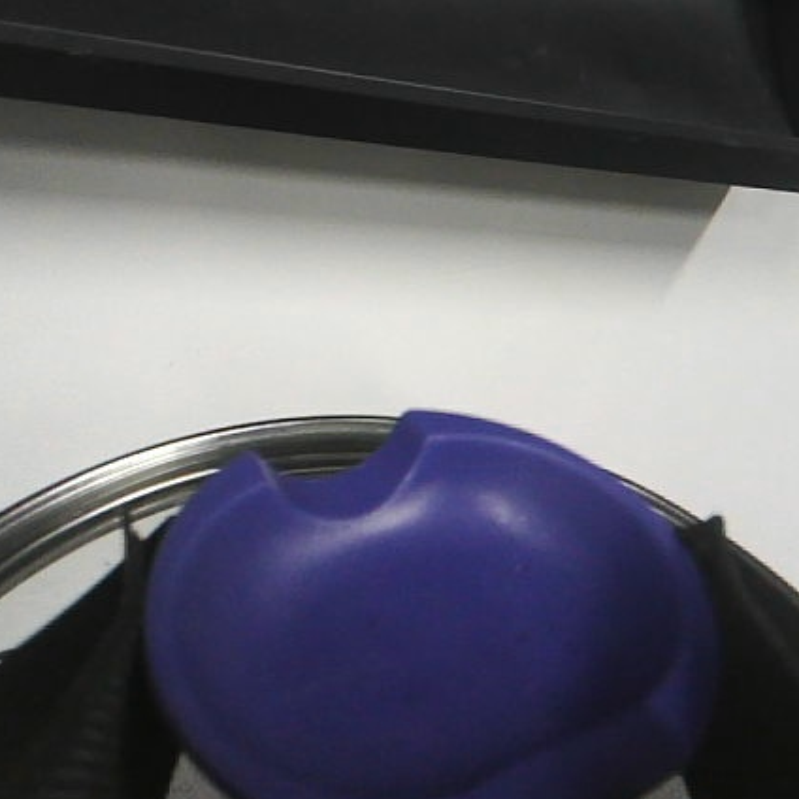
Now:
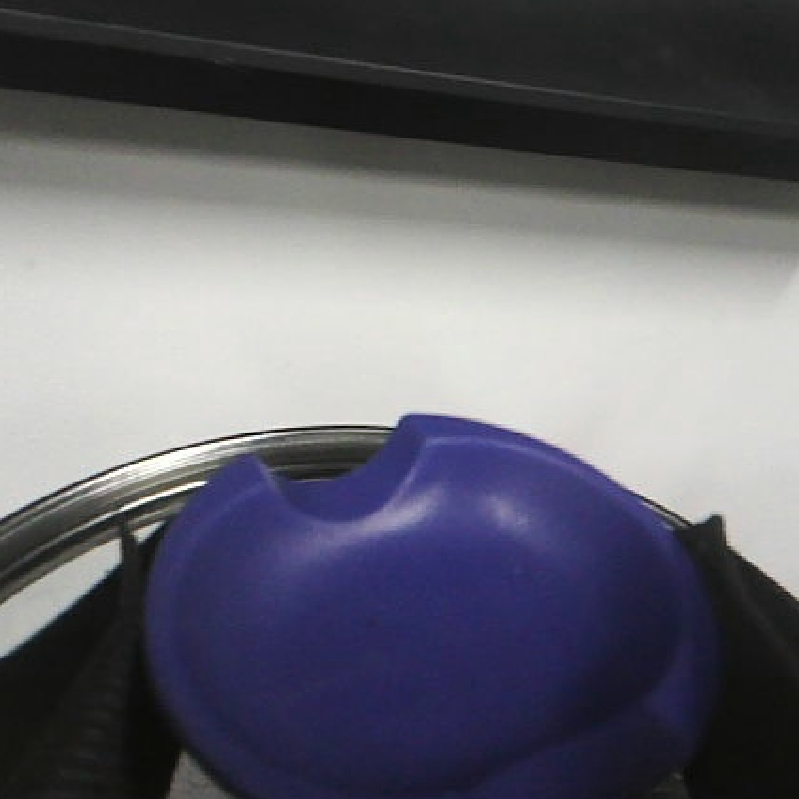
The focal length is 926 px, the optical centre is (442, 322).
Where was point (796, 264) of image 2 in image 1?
[681, 260]
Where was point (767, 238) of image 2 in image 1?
[655, 234]
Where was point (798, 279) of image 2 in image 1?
[685, 274]
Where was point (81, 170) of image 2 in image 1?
out of view
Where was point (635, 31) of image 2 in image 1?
[515, 29]
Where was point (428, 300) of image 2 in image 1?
[317, 298]
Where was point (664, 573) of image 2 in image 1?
on the gripper
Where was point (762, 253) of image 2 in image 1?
[649, 249]
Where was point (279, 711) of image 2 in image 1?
on the gripper
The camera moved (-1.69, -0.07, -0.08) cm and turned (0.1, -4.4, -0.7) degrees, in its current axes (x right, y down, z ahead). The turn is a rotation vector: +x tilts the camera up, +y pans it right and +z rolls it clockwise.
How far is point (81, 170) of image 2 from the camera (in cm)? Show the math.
In image 1: out of view, so can't triangulate
Depth: about 35.1 cm
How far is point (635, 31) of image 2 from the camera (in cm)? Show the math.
In image 1: (515, 29)
Lens distortion: small
Without the rotation = (515, 29) rotated by (-0.1, 4.4, 0.7) degrees = (591, 29)
Disparity in x = 591 - 635 = -44 px
Pixels from centre = 591 - 442 = 149 px
Depth = (focal length * move right - pixels from centre * move ahead) / disparity = (926 * (-1.69) - 149 * (-0.08)) / (-44) = (-1564.94 - (-11.92)) / (-44) = -1553.02 / (-44) = 35.3 cm
